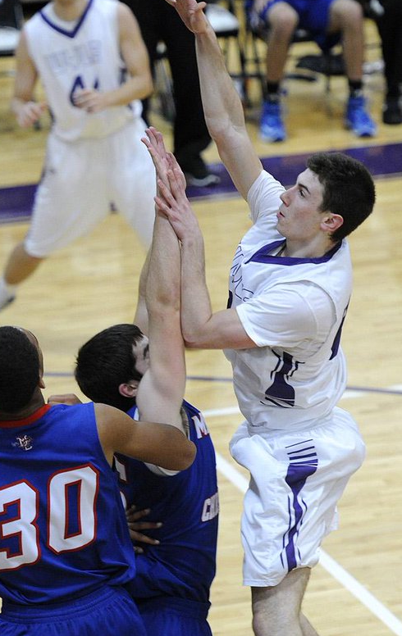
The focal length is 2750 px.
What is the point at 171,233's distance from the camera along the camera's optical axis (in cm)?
678

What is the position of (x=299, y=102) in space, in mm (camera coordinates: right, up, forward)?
(838, 1841, 23544)

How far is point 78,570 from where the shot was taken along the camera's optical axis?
242 inches

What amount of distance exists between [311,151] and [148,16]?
3139 millimetres

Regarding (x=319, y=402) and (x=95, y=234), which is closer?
(x=319, y=402)

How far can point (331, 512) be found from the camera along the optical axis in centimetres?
746

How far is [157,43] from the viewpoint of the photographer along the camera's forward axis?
1789 centimetres

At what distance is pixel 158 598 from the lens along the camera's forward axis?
6742 millimetres

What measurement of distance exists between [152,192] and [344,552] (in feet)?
11.4

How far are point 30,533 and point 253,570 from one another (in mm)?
1152

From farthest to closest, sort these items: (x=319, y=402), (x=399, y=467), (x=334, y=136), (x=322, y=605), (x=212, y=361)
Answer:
(x=334, y=136) > (x=212, y=361) > (x=399, y=467) > (x=322, y=605) > (x=319, y=402)

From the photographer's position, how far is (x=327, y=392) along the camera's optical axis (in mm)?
7321

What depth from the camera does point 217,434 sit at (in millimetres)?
12285

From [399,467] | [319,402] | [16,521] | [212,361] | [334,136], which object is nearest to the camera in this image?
[16,521]

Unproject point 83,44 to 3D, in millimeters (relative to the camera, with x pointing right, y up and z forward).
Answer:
(-582, 1353, 13613)

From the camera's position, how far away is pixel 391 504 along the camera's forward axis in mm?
10951

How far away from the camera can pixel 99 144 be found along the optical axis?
13.6 meters

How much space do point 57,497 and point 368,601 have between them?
147 inches

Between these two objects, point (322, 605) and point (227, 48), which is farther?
point (227, 48)

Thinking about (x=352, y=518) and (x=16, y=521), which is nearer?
(x=16, y=521)

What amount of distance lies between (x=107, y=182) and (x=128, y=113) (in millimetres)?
358

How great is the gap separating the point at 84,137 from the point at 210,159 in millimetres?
7216

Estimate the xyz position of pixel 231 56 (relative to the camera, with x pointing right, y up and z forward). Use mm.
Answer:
(286, 2441, 25641)
